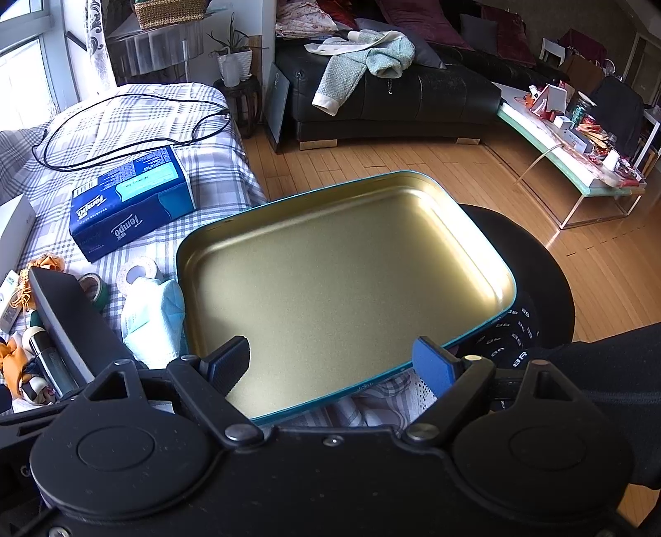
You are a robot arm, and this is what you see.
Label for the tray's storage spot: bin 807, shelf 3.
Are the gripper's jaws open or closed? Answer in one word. Open
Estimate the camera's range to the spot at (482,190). 44.7 inches
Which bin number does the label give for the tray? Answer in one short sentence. The label says the tray goes in bin 807.
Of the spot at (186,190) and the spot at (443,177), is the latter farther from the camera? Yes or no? yes
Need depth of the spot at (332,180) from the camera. 41.6 inches
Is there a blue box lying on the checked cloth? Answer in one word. Yes
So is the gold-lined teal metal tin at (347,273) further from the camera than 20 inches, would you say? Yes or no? no
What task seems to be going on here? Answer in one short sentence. The gripper seems to be getting ready to put something in the empty metal tray or to move the tray.
